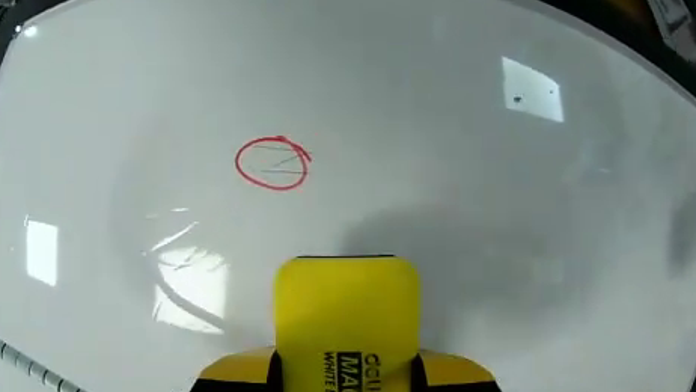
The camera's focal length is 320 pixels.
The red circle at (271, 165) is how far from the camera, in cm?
Around 16.6 centimeters.
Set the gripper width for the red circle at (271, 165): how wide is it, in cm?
Around 2.9 centimeters, I'd say.
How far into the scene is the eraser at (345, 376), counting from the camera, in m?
About 0.094 meters.
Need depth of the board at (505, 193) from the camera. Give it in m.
The camera is 0.167 meters from the board at (505, 193).
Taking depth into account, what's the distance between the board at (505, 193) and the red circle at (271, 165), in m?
Just about 0.132 meters.
